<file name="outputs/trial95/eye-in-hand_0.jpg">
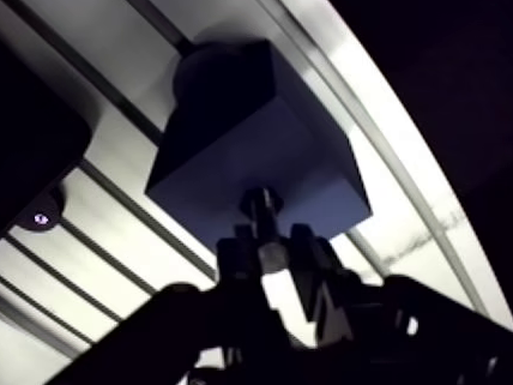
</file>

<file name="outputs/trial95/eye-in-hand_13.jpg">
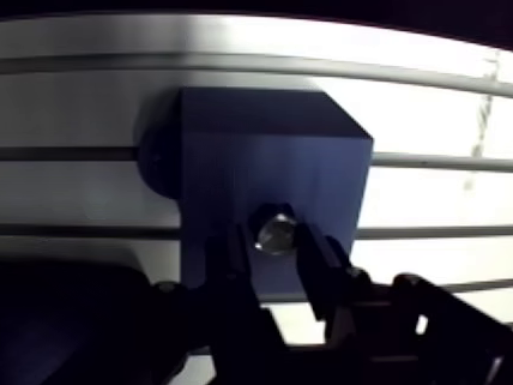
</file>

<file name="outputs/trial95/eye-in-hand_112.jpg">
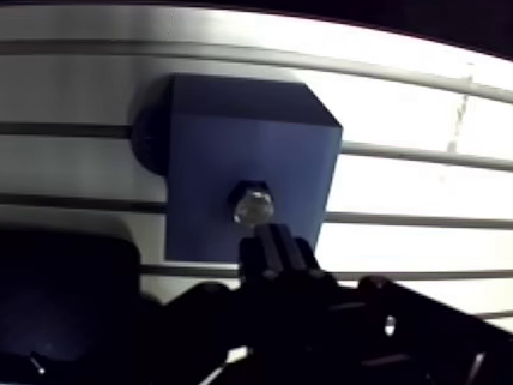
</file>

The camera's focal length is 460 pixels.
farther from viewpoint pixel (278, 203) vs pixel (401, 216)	Pixel (401, 216)
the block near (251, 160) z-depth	19.8 centimeters
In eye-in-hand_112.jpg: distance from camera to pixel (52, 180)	26.3 centimeters
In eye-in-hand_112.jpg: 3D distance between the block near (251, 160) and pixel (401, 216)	16.3 centimeters
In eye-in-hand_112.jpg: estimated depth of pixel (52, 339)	31.9 centimeters
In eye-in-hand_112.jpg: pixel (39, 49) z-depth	22.7 centimeters
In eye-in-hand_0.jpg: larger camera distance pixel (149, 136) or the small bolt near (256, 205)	Pixel (149, 136)
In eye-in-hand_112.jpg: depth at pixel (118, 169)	26.7 centimeters
